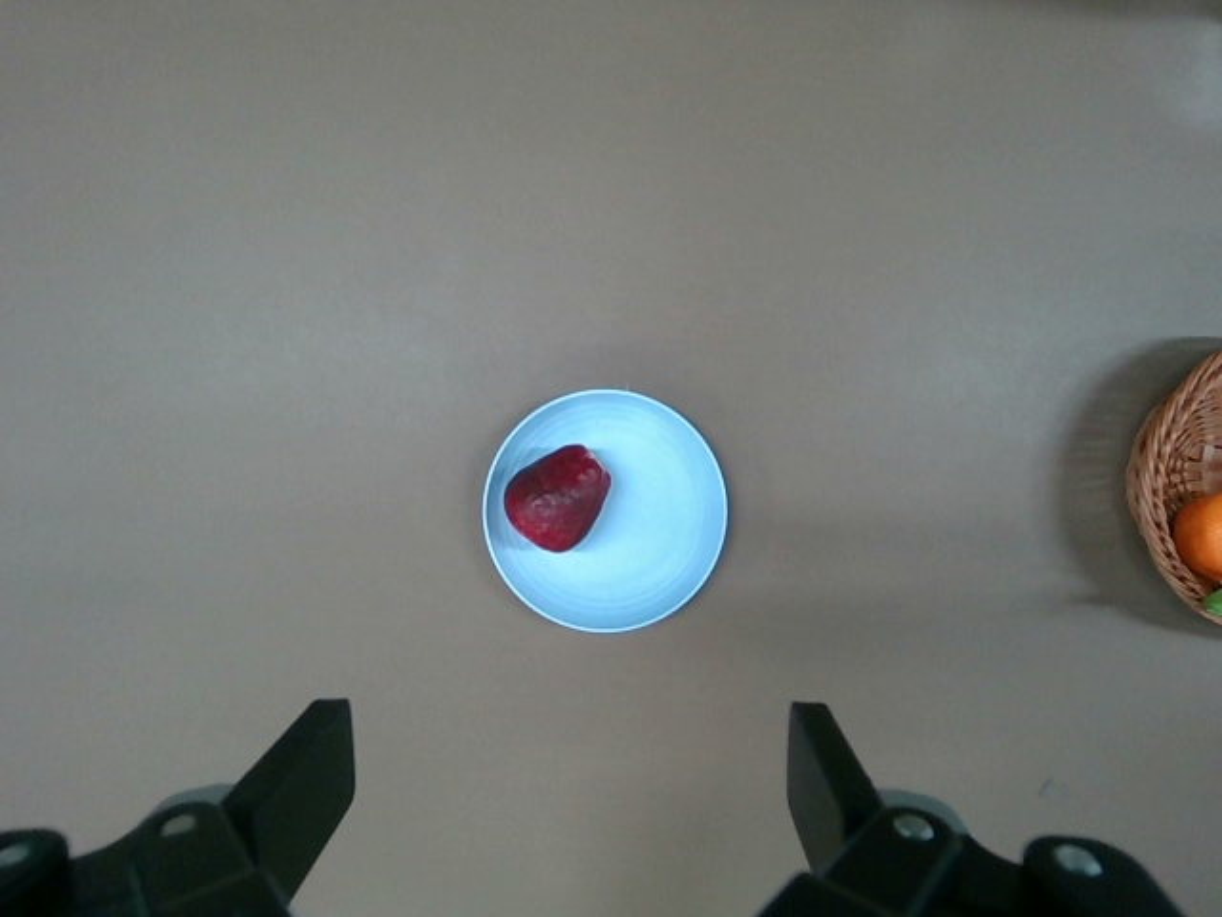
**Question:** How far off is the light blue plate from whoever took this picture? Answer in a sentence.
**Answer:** From the look of it, the light blue plate is 62 centimetres from the camera.

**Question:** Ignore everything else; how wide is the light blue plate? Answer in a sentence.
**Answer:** Side to side, the width of the light blue plate is about 20 centimetres.

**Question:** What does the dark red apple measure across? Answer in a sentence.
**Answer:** The dark red apple is roughly 8 centimetres across.

